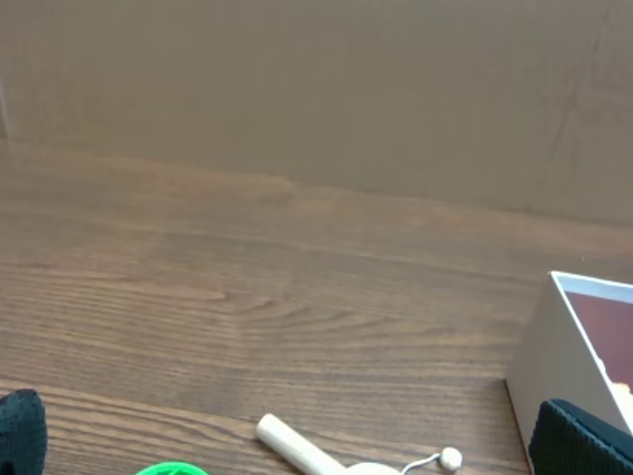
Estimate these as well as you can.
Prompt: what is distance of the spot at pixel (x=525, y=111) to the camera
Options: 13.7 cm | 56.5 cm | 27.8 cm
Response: 56.5 cm

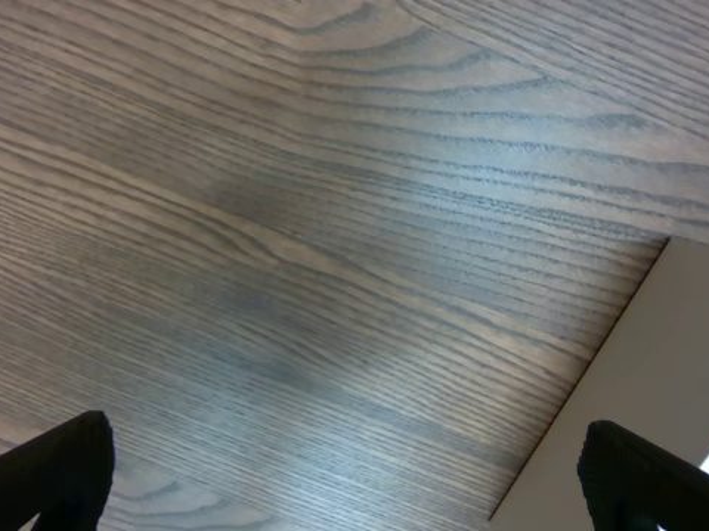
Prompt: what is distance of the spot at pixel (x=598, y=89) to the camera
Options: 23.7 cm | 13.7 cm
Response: 23.7 cm

